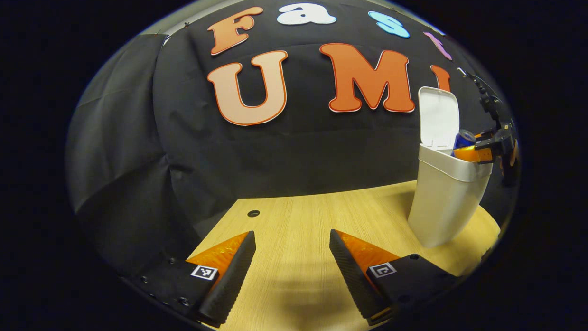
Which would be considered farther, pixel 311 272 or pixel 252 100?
pixel 252 100

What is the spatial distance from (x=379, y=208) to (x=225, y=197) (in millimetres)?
676

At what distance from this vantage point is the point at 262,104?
45.5 centimetres

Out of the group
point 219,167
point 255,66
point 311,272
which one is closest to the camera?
point 311,272

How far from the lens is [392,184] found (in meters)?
0.617

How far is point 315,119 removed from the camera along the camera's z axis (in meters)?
0.475

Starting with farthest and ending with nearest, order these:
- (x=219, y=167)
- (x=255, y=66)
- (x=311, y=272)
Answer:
(x=219, y=167) > (x=255, y=66) > (x=311, y=272)

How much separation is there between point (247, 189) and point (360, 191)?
19.63 inches

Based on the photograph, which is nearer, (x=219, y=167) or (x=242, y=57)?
(x=242, y=57)

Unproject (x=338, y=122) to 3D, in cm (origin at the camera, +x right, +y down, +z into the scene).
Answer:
(14.8, -16.5, 47.6)

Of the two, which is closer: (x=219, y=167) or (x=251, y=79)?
(x=251, y=79)

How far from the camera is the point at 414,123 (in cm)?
43.3

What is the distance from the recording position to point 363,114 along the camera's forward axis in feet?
1.501

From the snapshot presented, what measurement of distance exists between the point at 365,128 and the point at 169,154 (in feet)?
2.513

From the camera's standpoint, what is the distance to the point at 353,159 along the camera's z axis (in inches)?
21.30

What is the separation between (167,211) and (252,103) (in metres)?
0.593

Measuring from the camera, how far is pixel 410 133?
1.457ft

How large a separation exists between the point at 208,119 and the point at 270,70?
1.018ft

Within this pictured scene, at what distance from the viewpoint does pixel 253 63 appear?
0.389 m

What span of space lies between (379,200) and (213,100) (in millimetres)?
804

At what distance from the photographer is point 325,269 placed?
29.1 centimetres

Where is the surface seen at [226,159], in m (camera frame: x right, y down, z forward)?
(-0.274, -0.027, 0.570)

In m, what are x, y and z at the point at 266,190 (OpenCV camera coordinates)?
(-0.114, 0.118, 0.623)
